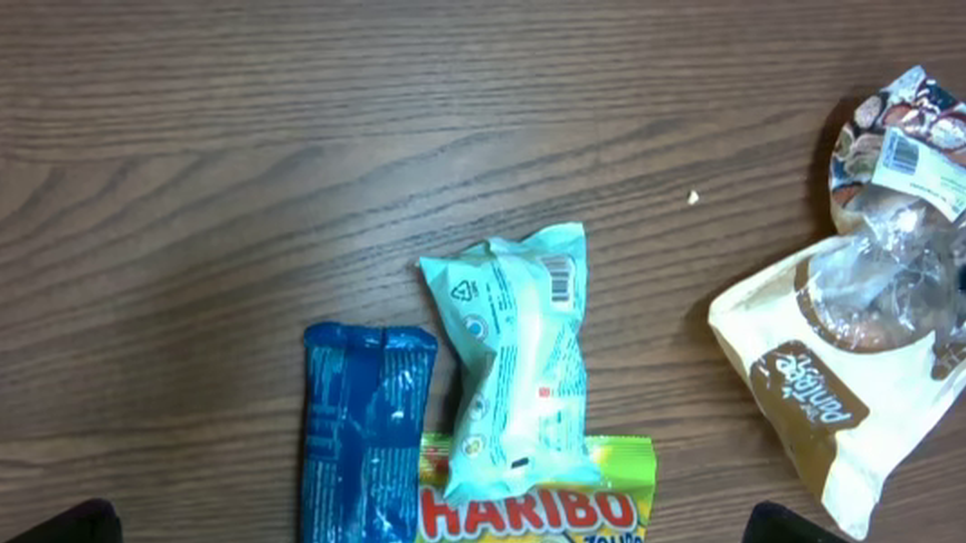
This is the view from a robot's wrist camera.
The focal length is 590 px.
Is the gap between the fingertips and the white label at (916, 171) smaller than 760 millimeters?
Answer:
Yes.
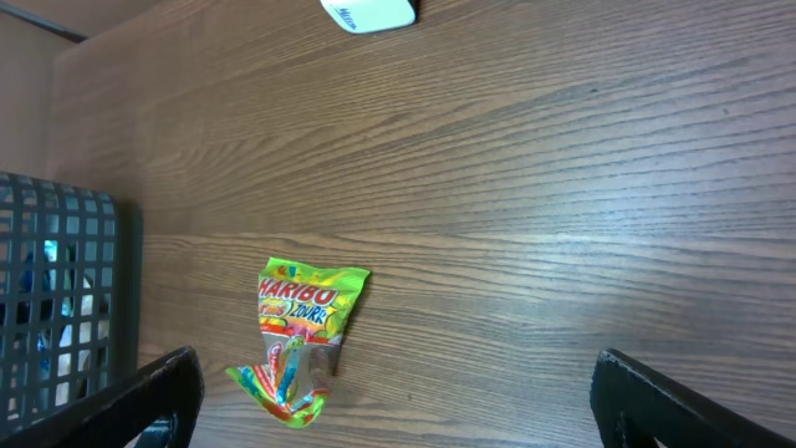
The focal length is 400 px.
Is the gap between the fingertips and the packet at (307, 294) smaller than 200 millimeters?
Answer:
No.
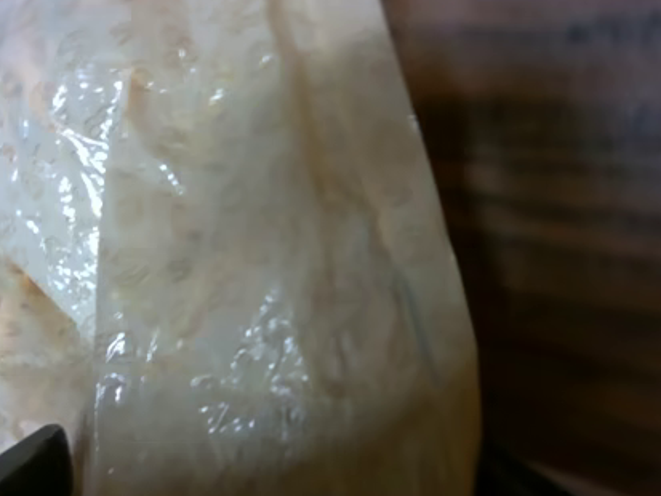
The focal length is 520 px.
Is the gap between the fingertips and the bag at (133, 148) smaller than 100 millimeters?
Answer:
Yes.
